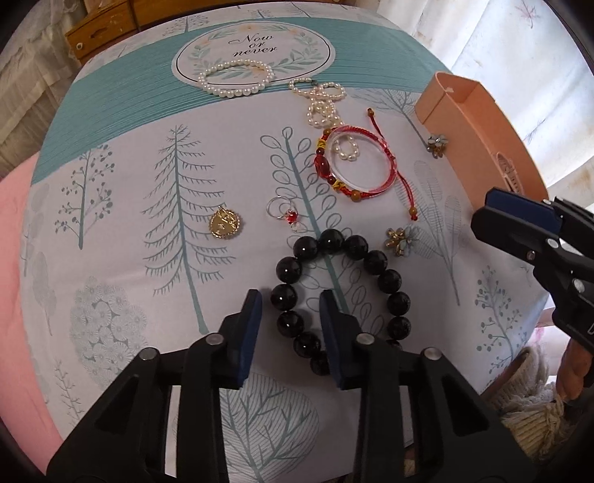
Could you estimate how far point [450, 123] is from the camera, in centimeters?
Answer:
about 15.3 cm
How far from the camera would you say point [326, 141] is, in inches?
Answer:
about 6.1 in
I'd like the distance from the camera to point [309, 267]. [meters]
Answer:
about 0.137 m
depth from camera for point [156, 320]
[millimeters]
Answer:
about 120 mm
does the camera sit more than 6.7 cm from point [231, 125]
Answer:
yes
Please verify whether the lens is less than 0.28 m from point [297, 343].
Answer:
yes
